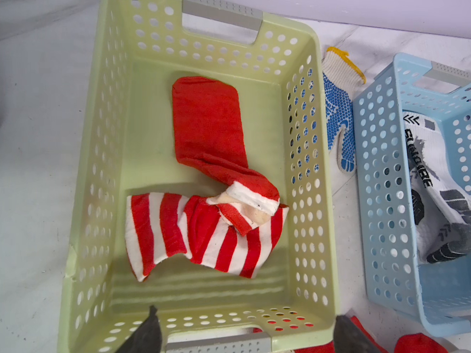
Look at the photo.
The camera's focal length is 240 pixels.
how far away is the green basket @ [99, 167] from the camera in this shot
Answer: That's 19.8 cm.
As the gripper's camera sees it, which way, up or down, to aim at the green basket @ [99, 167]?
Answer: In the picture, up.
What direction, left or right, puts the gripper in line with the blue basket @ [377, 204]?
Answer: Pretty sure it's right.
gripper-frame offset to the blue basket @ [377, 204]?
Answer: Move 15.8 cm right, 5.9 cm down and 19.8 cm forward.
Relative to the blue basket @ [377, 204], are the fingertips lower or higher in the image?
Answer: In the image, the fingertips appear lower than the blue basket @ [377, 204].
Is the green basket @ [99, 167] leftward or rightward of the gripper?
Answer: Left!
